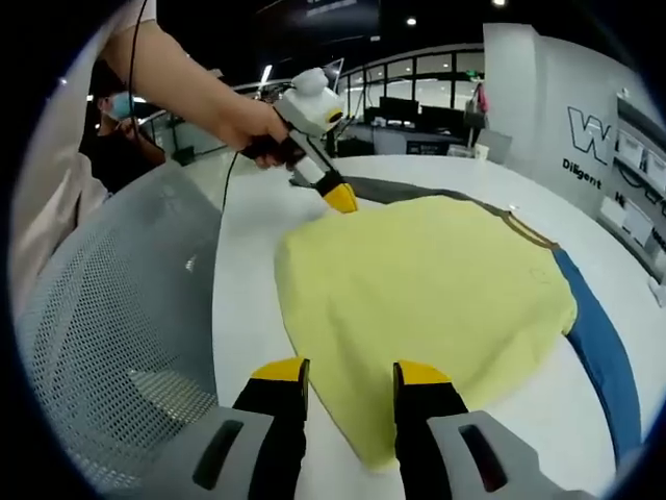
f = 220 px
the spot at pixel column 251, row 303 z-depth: 0.19 m
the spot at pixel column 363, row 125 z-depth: 2.47 m
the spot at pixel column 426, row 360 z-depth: 0.14 m
